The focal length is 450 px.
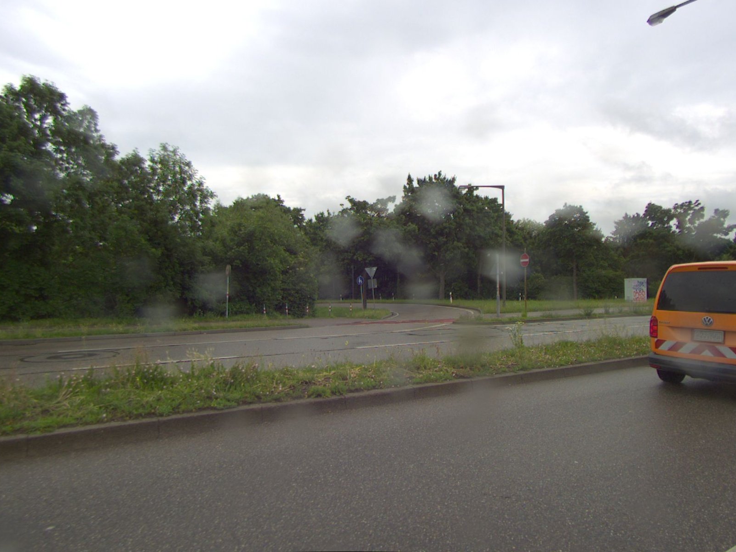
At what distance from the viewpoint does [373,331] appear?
45.6 feet

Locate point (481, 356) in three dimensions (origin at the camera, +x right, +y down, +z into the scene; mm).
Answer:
(1761, 1199, 7079)

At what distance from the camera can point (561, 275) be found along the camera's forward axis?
60.2m

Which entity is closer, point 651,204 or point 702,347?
point 702,347

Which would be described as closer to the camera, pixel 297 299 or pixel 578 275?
pixel 297 299

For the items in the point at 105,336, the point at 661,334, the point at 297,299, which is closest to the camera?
the point at 661,334

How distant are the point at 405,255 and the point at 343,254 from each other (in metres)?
29.5

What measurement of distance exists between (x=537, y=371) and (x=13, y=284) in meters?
19.3

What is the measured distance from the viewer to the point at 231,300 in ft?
85.3

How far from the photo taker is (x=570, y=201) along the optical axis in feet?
189

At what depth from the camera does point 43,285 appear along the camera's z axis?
58.9 ft

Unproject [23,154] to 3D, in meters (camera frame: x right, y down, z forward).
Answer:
(-12.96, -4.39, 16.59)

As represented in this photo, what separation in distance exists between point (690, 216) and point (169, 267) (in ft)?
190

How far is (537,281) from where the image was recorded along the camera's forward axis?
60.3m

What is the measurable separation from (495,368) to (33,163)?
55.9ft

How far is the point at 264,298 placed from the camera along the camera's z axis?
27383 mm

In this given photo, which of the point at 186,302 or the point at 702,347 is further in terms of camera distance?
the point at 186,302

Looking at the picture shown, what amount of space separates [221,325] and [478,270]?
164ft

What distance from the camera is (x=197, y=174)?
21219mm

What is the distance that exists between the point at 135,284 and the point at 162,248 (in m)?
2.32

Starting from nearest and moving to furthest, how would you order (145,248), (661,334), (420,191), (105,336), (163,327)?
(661,334) → (105,336) → (163,327) → (145,248) → (420,191)

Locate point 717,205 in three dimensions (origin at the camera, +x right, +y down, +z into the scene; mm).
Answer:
(40062, -7706, 53504)

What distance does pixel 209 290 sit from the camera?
25.5 m
